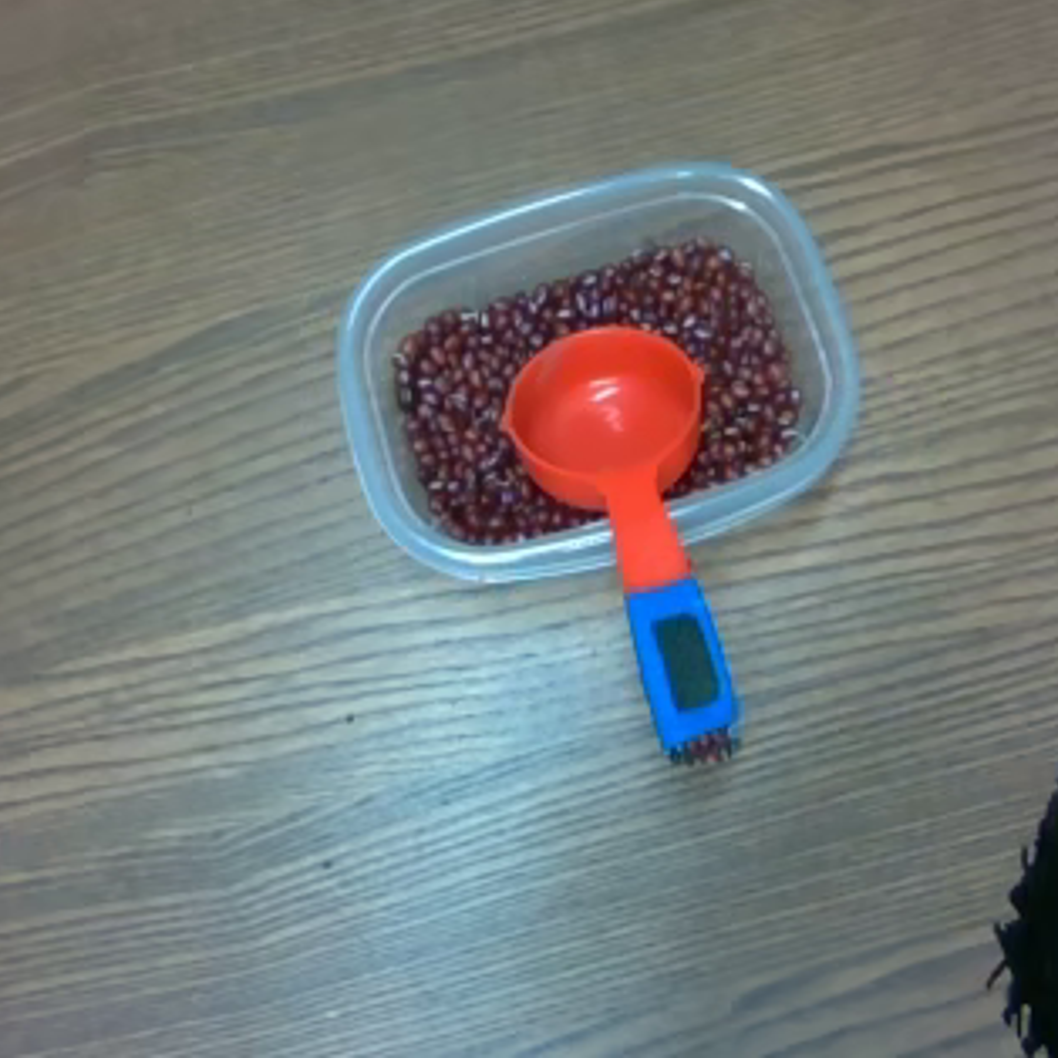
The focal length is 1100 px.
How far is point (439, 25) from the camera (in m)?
0.47
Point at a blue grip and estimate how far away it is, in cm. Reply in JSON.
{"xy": [685, 668], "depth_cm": 29.6}
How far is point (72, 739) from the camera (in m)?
0.41
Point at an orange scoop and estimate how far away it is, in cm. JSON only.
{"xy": [601, 419], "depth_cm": 38.1}
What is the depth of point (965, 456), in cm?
40.0
